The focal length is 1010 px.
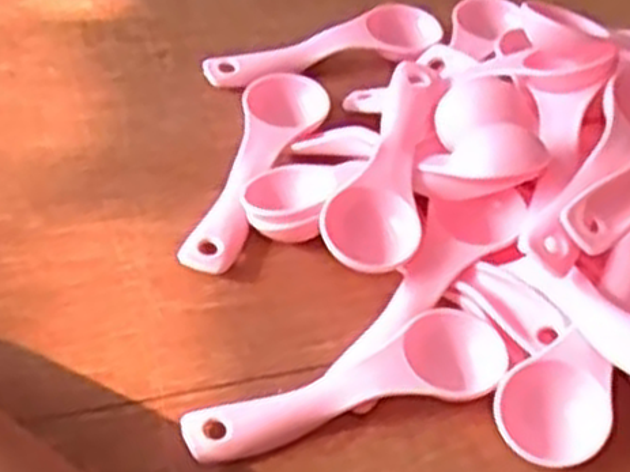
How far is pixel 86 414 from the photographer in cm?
33.8

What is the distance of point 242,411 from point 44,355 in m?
0.075

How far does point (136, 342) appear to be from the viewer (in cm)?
36.3

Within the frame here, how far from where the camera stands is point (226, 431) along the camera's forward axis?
1.087 ft

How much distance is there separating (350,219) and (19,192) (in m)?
0.138

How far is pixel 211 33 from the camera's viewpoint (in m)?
0.502

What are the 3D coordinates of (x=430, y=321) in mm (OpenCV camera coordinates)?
(41, 31, 366)

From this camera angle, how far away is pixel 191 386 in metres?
0.354

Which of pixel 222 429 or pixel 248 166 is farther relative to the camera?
pixel 248 166

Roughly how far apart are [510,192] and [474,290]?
46mm

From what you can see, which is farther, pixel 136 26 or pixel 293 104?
pixel 136 26

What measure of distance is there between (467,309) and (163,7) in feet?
0.780

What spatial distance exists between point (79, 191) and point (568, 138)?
0.651ft

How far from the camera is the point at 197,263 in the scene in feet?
1.264

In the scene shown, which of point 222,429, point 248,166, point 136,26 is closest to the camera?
point 222,429

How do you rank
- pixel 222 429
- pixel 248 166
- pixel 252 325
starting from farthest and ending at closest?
pixel 248 166 > pixel 252 325 > pixel 222 429

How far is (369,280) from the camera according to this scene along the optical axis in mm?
391

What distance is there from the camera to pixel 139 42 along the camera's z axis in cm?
48.9

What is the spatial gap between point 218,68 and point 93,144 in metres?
0.075

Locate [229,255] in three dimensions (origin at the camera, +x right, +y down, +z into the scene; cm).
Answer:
(-3.3, 0.7, 39.2)

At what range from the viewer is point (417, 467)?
1.119 ft

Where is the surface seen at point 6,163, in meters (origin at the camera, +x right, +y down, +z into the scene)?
(-0.131, -0.031, 0.419)

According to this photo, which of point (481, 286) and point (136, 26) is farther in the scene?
point (136, 26)
